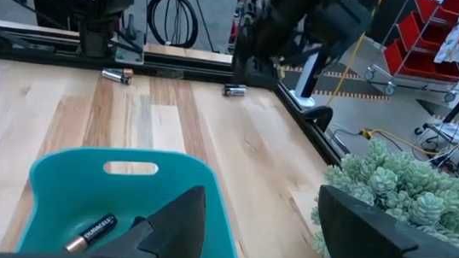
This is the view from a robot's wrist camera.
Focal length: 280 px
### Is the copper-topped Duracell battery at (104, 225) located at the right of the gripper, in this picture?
no

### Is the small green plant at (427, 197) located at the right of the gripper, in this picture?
yes

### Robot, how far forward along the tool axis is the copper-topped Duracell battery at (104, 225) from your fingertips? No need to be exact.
I'd say 12 centimetres.

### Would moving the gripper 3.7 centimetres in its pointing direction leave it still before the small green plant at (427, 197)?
yes

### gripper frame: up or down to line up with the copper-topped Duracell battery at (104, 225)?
It's down in the gripper's frame.

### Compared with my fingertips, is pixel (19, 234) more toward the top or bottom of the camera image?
Pixel (19, 234) is nearer the bottom of the camera image than the fingertips.

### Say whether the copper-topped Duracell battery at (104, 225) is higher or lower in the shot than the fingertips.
The copper-topped Duracell battery at (104, 225) is lower in the shot.

